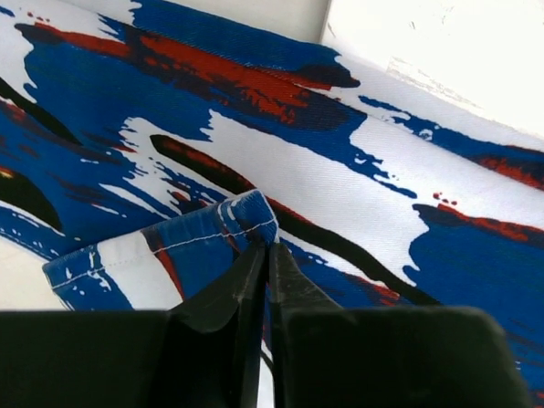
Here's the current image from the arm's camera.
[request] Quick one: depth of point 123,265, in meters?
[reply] About 0.191 metres
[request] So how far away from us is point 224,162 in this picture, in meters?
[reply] About 0.173 metres
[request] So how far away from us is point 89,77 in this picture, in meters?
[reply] About 0.181 metres
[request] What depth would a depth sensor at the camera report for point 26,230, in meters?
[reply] About 0.209 metres
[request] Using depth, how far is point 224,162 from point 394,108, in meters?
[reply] About 0.081 metres
